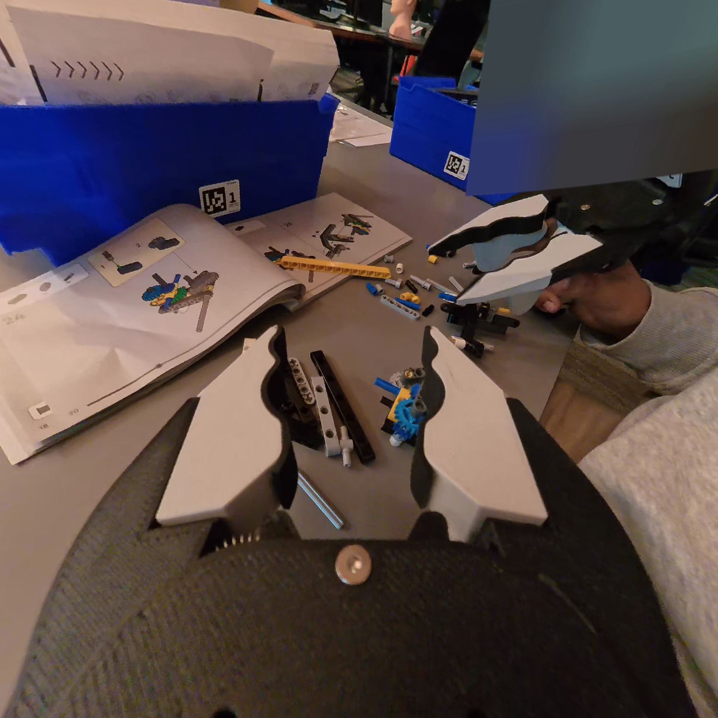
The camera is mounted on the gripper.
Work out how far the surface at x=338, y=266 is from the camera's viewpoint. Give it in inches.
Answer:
That's 11.1 inches.
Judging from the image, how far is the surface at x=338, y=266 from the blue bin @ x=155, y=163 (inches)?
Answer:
Roughly 6.0 inches.
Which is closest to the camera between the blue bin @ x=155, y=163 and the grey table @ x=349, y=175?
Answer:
the blue bin
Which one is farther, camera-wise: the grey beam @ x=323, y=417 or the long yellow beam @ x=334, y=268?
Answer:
The long yellow beam is more distant.
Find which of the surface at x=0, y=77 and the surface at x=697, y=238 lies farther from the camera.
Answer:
I think the surface at x=697, y=238.
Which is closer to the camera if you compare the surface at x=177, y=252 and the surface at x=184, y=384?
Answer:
The surface at x=184, y=384 sits closer.
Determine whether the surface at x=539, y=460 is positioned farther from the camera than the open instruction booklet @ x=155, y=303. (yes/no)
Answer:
no
